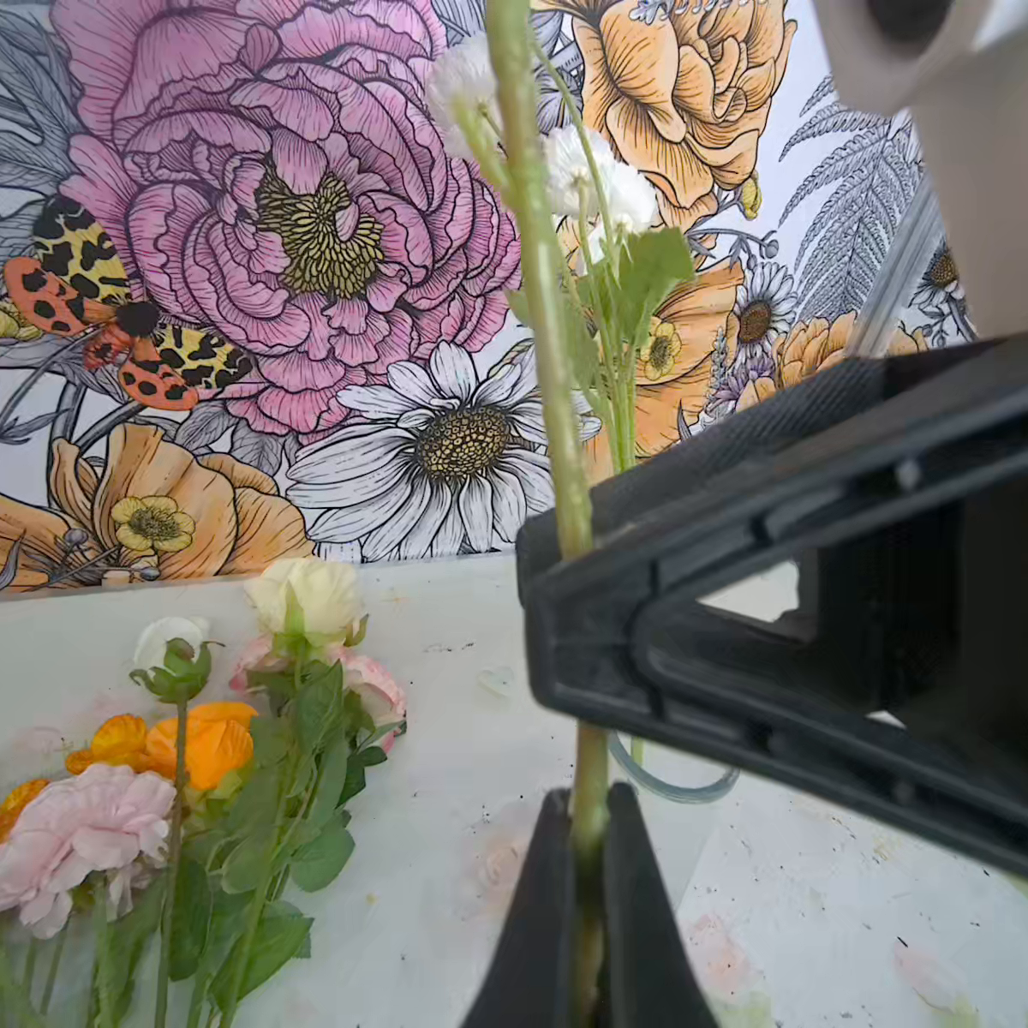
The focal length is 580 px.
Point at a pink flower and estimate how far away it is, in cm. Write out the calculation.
Location: (92, 822)
Edges: (30, 803), (130, 889)
Apparent size = √((130 − 30)² + (889 − 803)²) = 132 px
Actual size ≈ 6.4 cm
Distance = focal length × actual size ÷ apparent size = 580 × 6.4 ÷ 132 = 28.1 cm
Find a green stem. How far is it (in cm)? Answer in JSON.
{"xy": [167, 923], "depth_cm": 30.7}
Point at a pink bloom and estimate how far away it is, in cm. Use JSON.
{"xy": [367, 676], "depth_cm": 42.1}
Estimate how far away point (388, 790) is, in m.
0.421
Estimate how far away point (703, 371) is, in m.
0.741
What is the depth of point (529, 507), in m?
0.716
